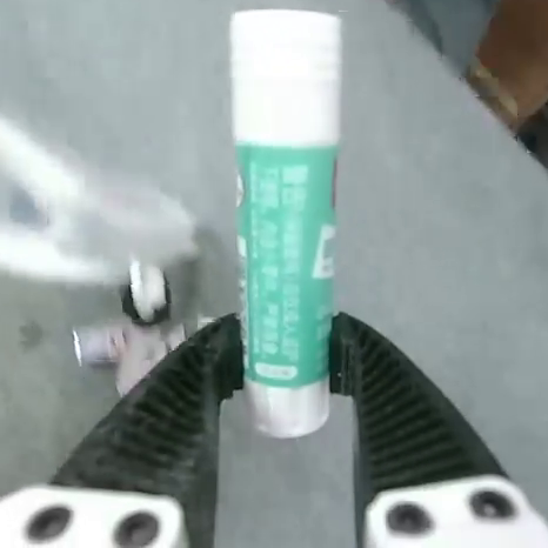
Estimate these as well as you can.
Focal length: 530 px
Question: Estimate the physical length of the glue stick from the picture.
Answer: about 94 mm

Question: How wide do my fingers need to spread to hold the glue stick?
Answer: about 21 mm

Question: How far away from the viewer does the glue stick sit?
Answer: about 113 mm

